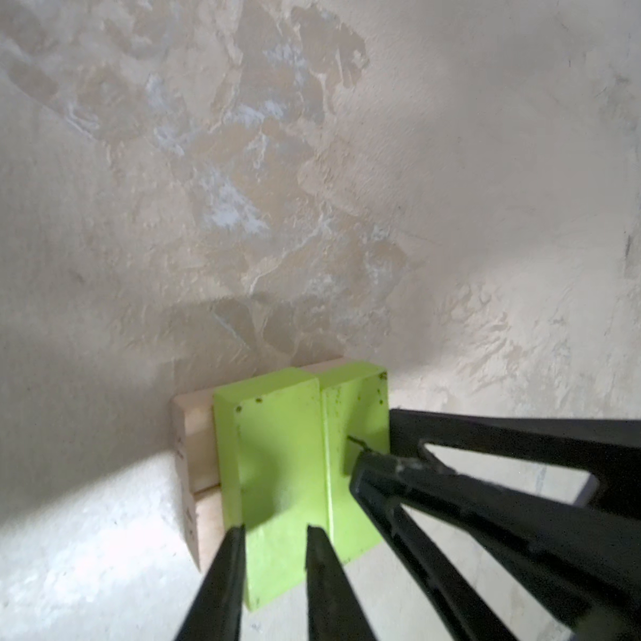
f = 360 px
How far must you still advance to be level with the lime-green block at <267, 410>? About 1.8cm
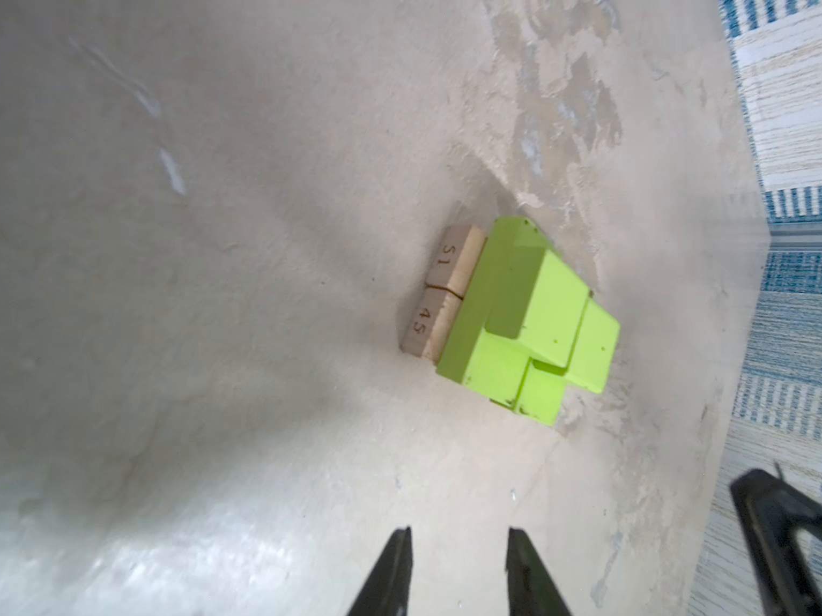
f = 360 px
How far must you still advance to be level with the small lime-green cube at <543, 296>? About 4.3cm
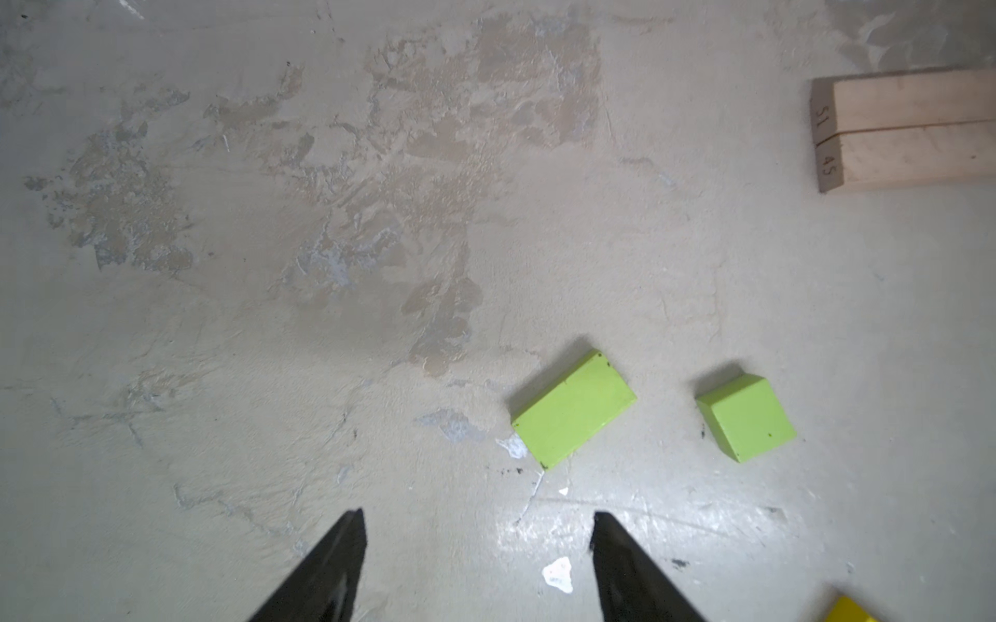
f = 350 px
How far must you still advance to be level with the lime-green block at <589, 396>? About 8.0cm
